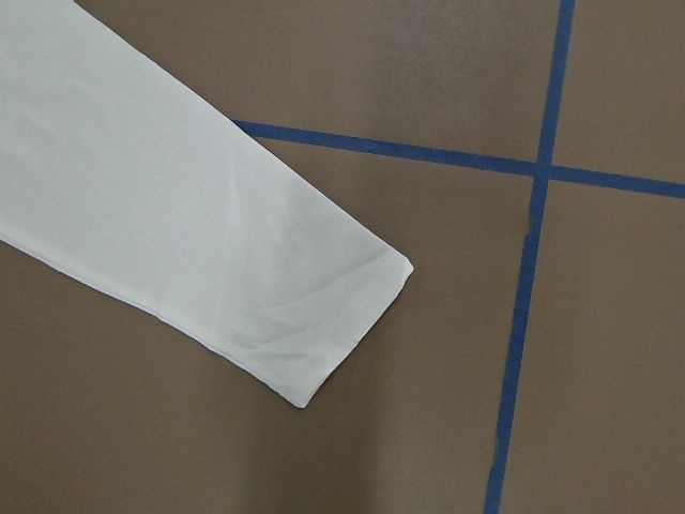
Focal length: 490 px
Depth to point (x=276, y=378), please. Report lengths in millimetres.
Point (x=276, y=378) sits about 345 millimeters away.
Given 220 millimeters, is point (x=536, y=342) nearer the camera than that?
No
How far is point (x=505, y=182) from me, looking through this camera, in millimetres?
Point (x=505, y=182) sits about 345 millimeters away.
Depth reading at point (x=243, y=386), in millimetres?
352 millimeters or so.
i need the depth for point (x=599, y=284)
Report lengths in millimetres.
It's about 335 millimeters away.
